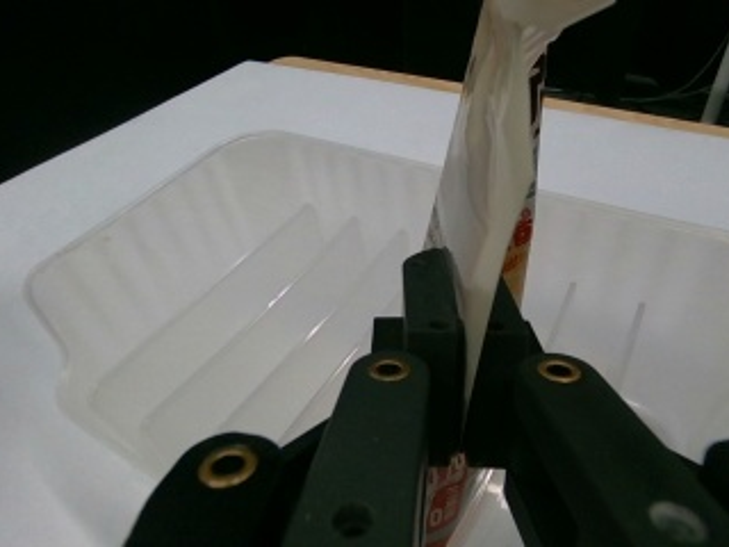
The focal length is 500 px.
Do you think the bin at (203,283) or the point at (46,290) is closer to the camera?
the point at (46,290)
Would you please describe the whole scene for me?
A dark gripper with brass-coloured rings at its joints is holding a thin, crinkled packet upright. Beneath it, a translucent plastic tray with raised ridges sits on a white tabletop with a light brown edge. The background is very dark.
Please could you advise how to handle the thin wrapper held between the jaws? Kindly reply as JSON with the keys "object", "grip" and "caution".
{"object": "thin, crinkled packet", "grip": "pinch it gently between the two jaws", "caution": "avoid squeezing or pulling hard, as it could tear or crumple"}
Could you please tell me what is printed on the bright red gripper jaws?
The gripper jaws are actually black or very dark, not bright red, and no printing can be seen on them.
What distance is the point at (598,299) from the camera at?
179 millimetres
